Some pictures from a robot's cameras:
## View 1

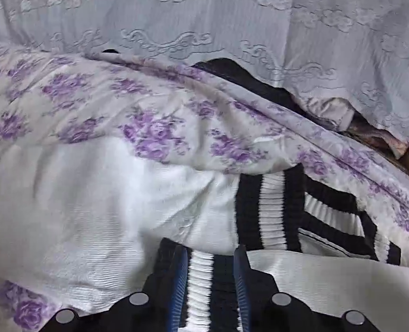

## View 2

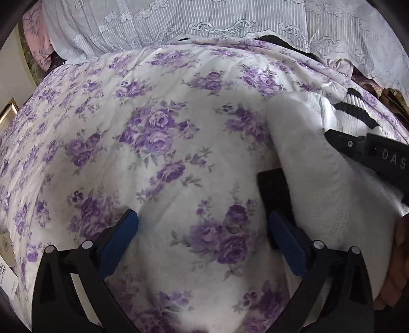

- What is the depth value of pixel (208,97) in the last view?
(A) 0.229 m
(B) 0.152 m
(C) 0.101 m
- B
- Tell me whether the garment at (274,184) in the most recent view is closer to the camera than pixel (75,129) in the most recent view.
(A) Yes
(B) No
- A
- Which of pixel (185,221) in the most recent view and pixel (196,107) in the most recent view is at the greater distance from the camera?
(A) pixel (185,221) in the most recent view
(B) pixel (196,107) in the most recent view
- B
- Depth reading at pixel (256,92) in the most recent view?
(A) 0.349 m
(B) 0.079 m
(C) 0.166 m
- C
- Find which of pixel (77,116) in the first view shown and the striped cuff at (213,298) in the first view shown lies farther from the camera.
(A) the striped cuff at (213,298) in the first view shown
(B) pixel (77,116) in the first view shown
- B
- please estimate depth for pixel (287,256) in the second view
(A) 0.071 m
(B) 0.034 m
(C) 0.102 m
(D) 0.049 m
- A
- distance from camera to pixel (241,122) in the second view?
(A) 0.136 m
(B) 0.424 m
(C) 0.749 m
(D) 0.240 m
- A
